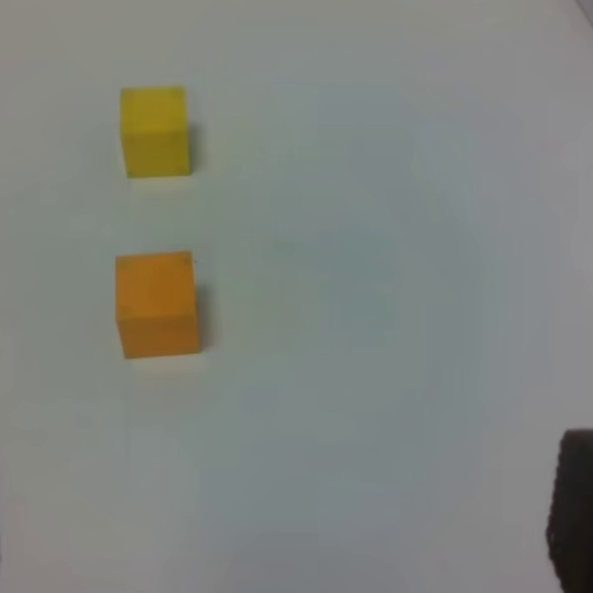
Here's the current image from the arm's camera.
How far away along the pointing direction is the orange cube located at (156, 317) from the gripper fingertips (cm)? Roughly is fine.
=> 25 cm
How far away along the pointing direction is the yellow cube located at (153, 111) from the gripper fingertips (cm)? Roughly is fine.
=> 38 cm
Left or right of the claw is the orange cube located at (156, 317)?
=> Left
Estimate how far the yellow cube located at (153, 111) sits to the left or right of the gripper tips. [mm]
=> Left 42 mm
